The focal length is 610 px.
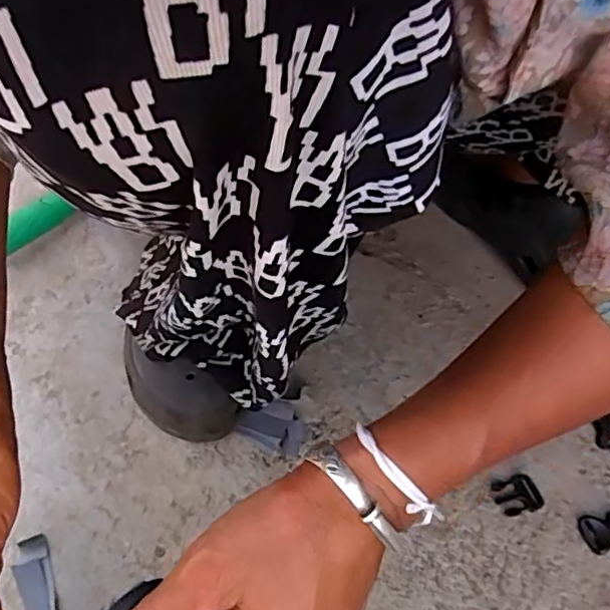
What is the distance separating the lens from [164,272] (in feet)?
1.429

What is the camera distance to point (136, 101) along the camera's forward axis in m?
0.125

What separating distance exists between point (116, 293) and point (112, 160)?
15.34 inches

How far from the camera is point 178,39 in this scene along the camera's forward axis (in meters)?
0.114

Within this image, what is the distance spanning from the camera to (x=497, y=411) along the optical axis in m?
0.249

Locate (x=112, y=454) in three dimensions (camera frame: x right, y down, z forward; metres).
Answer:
(-0.147, 0.114, 0.440)

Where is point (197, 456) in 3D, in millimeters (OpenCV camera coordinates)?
(-82, 114, 438)

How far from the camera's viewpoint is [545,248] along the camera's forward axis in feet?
1.769

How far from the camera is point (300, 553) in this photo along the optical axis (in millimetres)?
225

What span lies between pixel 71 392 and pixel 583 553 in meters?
0.391

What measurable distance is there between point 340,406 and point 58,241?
294 millimetres

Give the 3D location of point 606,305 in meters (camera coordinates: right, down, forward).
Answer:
(0.118, 0.002, 0.257)

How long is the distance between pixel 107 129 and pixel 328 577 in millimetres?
177

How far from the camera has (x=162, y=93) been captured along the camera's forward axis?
12.4 cm

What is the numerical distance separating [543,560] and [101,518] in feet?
1.016

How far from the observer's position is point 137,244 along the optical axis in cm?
52.9

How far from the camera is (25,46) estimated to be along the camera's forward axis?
11.6 cm
